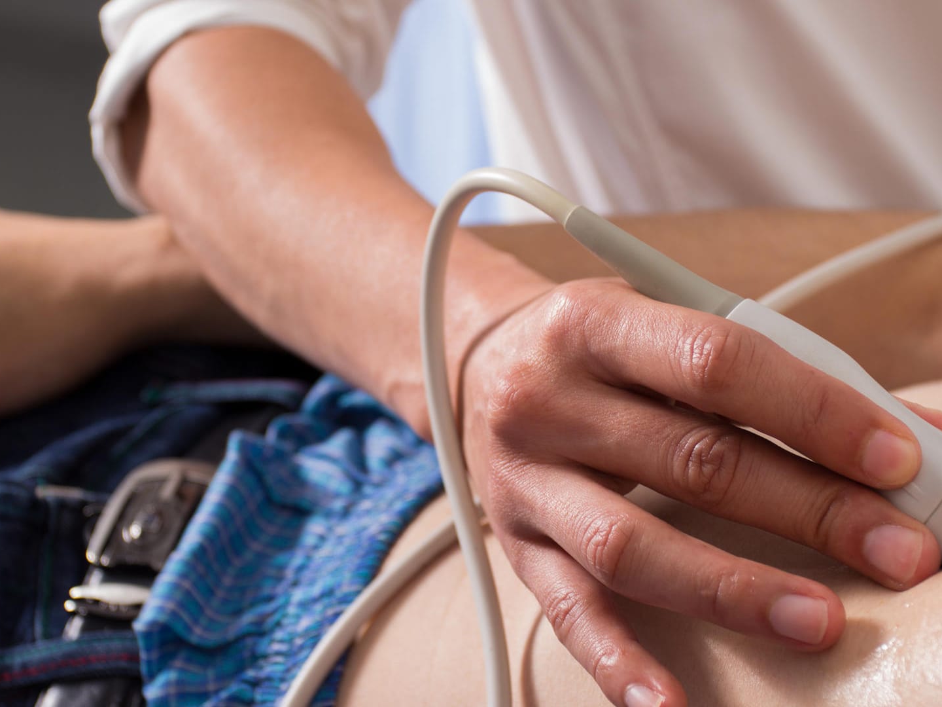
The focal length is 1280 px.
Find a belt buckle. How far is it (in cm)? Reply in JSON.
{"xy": [135, 541], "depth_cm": 33.5}
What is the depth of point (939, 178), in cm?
45.8
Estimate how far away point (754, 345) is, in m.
0.238
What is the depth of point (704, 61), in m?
0.453
